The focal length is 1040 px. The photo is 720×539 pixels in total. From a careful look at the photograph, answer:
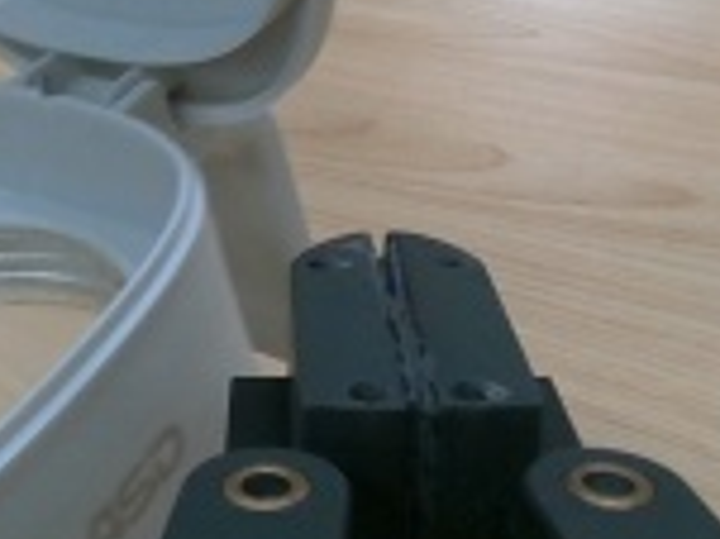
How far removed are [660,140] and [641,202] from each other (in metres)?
0.026

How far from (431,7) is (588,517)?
0.980 ft

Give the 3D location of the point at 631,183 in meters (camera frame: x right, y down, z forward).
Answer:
(0.068, -0.022, 0.267)

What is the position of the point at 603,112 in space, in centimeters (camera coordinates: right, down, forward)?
(6.7, -4.4, 29.1)

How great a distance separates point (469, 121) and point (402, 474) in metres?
0.224

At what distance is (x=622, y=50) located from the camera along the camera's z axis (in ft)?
1.029

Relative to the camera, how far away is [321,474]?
74mm

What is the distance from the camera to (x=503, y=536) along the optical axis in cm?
8.1

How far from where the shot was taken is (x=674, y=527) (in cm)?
6.9

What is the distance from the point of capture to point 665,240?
249 mm

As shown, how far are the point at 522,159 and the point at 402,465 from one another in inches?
8.17

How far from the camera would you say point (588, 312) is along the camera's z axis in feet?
0.773

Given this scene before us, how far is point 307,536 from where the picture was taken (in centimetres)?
6.7

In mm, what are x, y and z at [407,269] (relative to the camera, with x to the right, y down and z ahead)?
(5, 0, 109)

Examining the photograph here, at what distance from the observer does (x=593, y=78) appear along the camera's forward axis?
0.998 ft

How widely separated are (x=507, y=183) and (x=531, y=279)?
0.121 ft

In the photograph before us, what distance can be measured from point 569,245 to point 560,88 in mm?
68

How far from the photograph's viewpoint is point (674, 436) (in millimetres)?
207
